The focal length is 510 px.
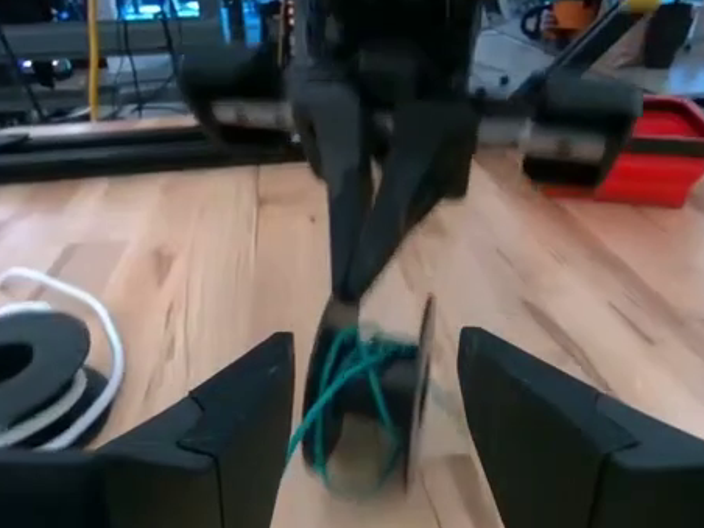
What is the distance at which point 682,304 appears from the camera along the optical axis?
272 mm

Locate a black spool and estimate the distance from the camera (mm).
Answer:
[369,404], 164 mm

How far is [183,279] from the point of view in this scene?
30.1 cm

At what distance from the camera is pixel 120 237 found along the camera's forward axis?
1.138ft

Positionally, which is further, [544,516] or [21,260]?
[21,260]

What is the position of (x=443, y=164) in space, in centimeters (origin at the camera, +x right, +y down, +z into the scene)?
(3.6, -4.0, 20.5)

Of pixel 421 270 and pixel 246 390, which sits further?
pixel 421 270

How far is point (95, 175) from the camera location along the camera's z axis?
0.44m

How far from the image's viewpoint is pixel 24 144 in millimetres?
468

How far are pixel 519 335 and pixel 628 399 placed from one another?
0.05 metres

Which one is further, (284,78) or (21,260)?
(21,260)

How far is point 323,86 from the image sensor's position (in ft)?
0.66

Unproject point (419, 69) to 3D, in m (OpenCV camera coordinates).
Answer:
(0.026, -0.077, 0.199)

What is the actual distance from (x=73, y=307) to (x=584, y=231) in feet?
1.05

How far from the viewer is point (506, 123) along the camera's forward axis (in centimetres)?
20.6

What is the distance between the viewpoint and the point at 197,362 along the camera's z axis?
239mm

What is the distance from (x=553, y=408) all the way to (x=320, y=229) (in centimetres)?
28.8

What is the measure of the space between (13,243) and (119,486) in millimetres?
379
